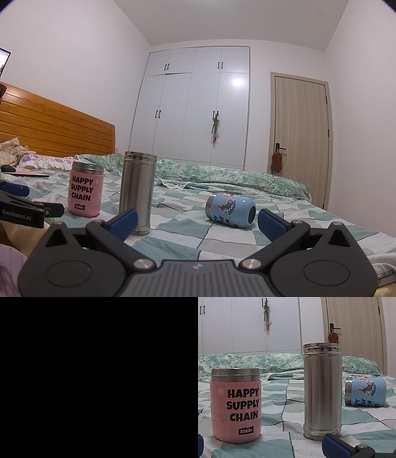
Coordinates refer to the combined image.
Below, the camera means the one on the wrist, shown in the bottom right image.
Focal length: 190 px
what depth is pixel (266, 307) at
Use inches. about 88.4 in
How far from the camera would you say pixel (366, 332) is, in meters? about 2.393 m
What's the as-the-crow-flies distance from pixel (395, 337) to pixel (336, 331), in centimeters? about 82.9 cm
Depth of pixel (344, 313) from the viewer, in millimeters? about 2352 mm
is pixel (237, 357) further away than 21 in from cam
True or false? true
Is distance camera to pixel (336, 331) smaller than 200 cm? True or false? false
